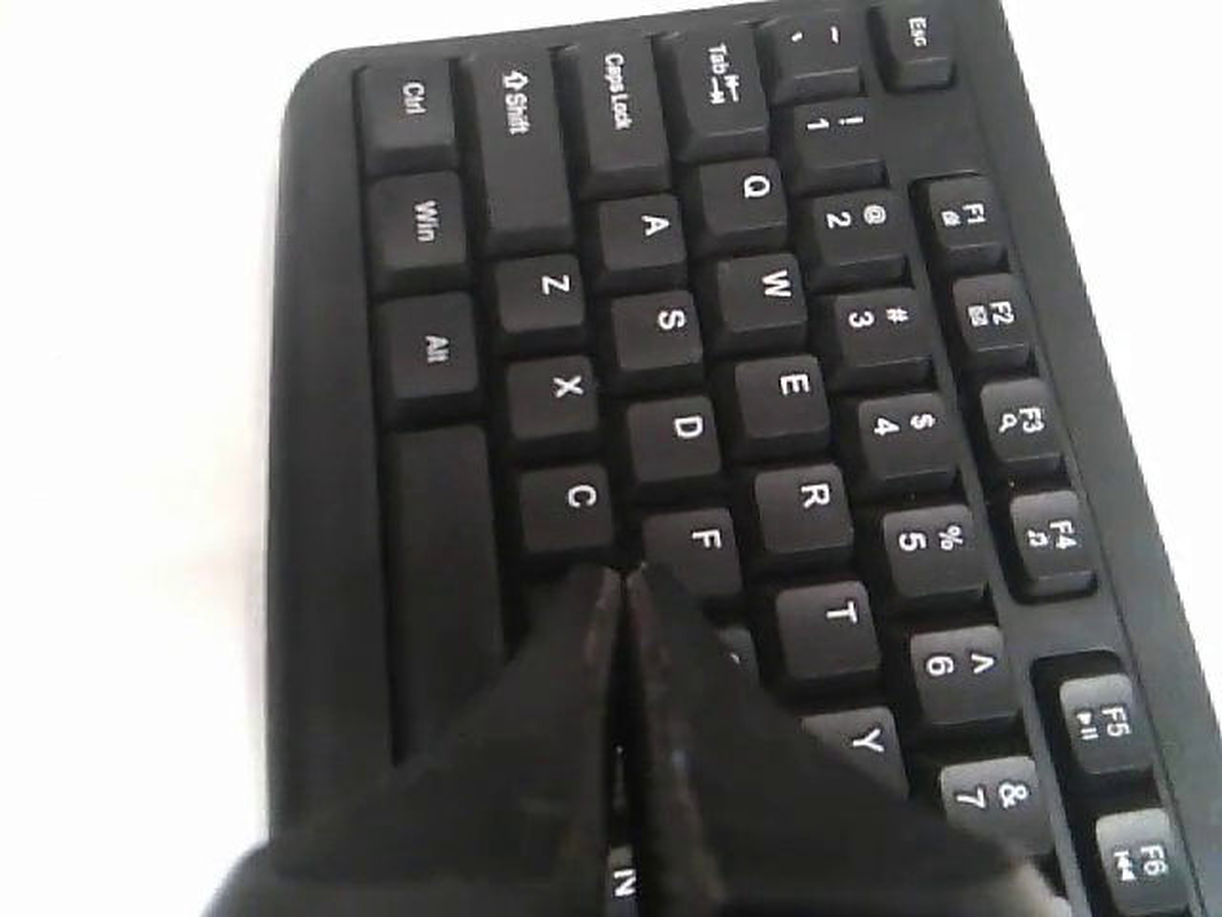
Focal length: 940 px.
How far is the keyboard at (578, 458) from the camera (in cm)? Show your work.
Physical size ≈ 14.5 cm
Endpoints: (272, 458), (1135, 458)
Size in the image = 1135 − 272 = 863 px
Distance from the camera = focal length × physical size ÷ size in the image = 940 × 14.5 ÷ 863 = 15.8 cm
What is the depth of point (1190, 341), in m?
0.185
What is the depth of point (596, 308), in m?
0.164
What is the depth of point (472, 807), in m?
0.063
